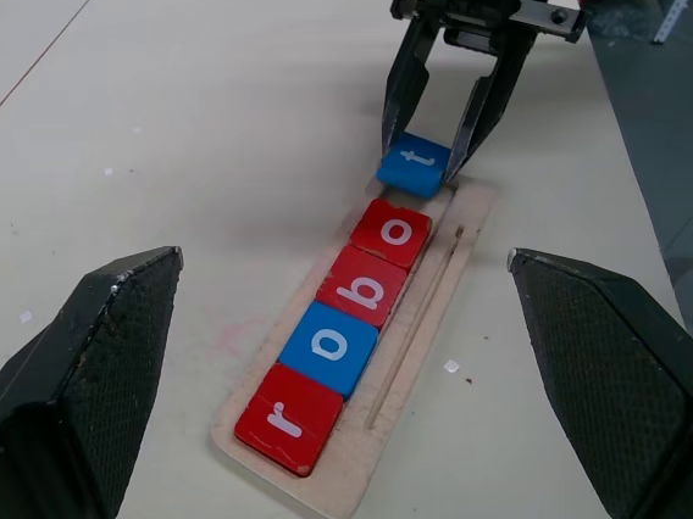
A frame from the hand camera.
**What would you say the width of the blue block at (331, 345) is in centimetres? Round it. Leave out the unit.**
3

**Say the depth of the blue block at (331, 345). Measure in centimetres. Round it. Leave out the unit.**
19

